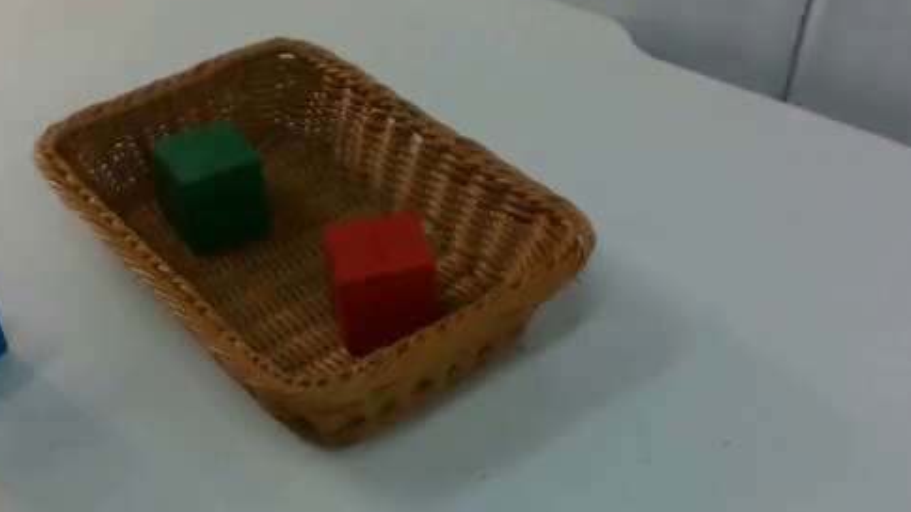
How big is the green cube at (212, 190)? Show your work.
True size ≈ 7.0 cm
Endpoints: (194, 129), (230, 248)
Apparent size = √((230 - 194)² + (248 - 129)²) = 124 px
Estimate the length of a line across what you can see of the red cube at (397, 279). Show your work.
True size ≈ 5.3 cm
Endpoints: (330, 293), (435, 272)
Apparent size = √((435 - 330)² + (293 - 272)²) = 107 px
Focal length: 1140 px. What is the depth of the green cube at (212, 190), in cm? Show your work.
Distance from the camera = focal length × true size / apparent size = 1140 × 7.0 / 124 = 64.4 cm
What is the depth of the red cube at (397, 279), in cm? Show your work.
Distance from the camera = focal length × true size / apparent size = 1140 × 5.3 / 107 = 56.5 cm
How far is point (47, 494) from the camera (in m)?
0.560
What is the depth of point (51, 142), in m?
0.661
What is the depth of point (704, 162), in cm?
71.6
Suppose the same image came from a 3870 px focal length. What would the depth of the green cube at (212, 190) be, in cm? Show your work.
Distance from the camera = focal length × true size / apparent size = 3870 × 7.0 / 124 = 218.5 cm
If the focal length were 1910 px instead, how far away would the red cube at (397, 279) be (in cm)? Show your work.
Distance from the camera = focal length × true size / apparent size = 1910 × 5.3 / 107 = 94.6 cm
